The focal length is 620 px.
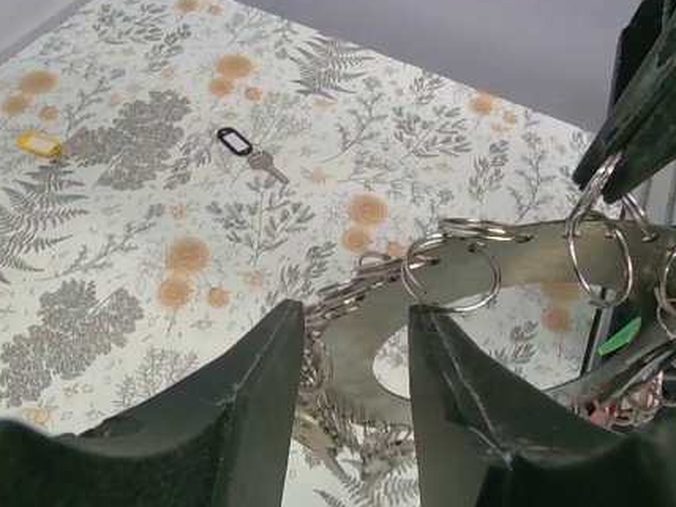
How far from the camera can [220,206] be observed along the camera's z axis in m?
0.615

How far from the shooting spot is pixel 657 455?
0.035m

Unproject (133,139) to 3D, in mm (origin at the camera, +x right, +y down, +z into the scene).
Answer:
(-217, -121, 660)

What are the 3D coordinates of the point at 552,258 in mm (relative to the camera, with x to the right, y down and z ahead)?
(56, 1, 159)

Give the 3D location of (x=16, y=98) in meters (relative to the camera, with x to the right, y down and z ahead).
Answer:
(-0.353, -0.171, 0.684)

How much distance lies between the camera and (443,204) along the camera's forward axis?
0.638 metres

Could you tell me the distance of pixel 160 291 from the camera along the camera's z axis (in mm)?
555

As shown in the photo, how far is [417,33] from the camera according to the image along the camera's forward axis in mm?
797

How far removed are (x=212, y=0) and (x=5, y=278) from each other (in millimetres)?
467

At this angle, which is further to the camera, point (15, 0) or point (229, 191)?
point (15, 0)

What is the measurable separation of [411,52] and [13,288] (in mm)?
559

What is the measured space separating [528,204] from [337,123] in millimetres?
230

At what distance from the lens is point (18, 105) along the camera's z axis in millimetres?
678

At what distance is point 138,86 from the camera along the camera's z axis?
2.327ft

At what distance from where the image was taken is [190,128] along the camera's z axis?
67.6 centimetres

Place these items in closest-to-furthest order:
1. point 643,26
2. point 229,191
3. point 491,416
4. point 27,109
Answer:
point 491,416 → point 643,26 → point 229,191 → point 27,109

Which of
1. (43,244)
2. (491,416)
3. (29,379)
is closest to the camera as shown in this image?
(491,416)

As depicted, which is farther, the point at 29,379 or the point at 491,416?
the point at 29,379

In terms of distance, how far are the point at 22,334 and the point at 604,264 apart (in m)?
0.497

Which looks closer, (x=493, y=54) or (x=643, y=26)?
(x=643, y=26)

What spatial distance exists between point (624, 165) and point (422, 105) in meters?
0.618

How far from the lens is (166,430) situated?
7.4 centimetres

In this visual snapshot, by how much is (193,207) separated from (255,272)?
0.099 meters
